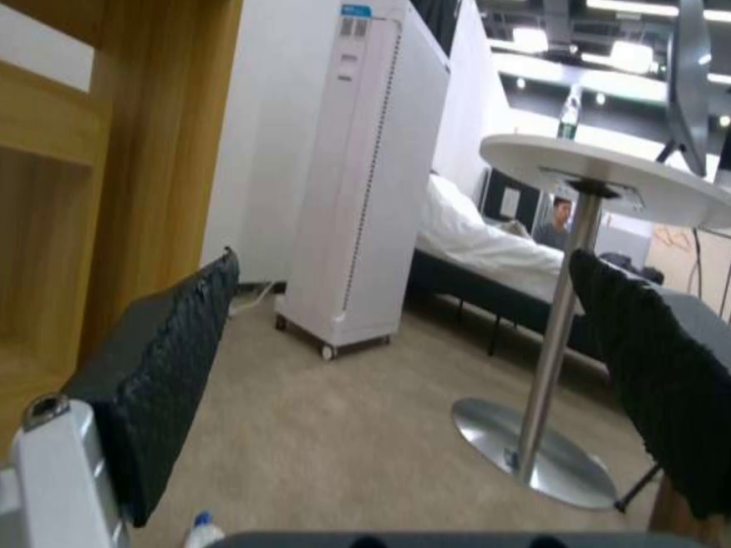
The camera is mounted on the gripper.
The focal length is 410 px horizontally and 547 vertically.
closer to camera: the spot at pixel (539,296) or the spot at pixel (461,459)? spot at pixel (461,459)
Please give distance of the spot at pixel (584,189) from the spot at pixel (539,296). In inches, please. Round it. 38
Checking: how far is the spot at pixel (274,222) from my camera right now in inches? Round it. 73
Can you tell if the spot at pixel (166,108) is more than 40 inches away from the camera? Yes or no? no
camera to the spot at pixel (584,189) distance pls
In inches, please. Round it. 48
How far away does the spot at pixel (147,280) sit from the point where this was shot in inches? Round it. 30
How far from the camera would you say the spot at pixel (119,69) is in inches? Round it. 31
How far is it from the spot at pixel (166,108) over to the spot at pixel (461,459) in inches? Round it. 37
